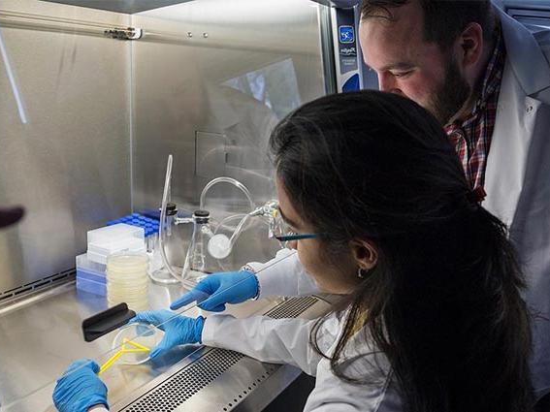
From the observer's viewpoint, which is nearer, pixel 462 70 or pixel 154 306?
pixel 462 70

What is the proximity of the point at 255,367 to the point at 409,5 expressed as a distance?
0.94m

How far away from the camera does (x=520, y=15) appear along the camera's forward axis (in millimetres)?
2152

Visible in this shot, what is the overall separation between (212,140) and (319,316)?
0.72 meters

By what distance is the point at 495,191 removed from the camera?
131 centimetres

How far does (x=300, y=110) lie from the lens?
3.13 ft

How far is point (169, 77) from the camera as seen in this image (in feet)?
5.95

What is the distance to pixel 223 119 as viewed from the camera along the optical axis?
1.80 meters

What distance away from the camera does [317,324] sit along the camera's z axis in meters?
1.16

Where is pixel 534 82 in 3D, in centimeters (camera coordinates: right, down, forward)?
(63, -30, 124)

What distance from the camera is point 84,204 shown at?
1.75 m

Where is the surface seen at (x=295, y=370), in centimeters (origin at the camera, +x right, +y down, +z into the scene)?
(5, 41, 131)

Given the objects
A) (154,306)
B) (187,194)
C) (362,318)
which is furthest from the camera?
(187,194)

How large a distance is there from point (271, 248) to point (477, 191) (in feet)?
3.30

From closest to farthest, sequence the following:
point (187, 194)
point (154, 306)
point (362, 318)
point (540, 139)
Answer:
point (362, 318)
point (540, 139)
point (154, 306)
point (187, 194)

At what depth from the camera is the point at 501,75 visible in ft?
4.41

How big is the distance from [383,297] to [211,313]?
72cm

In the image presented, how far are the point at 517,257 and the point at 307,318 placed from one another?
1.98ft

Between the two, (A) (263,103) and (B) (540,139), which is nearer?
(B) (540,139)

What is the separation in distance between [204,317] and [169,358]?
16 cm

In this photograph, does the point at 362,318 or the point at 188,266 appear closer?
the point at 362,318

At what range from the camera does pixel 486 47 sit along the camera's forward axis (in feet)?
4.37

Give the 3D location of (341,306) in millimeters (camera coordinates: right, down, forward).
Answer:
(133, 201, 1038)
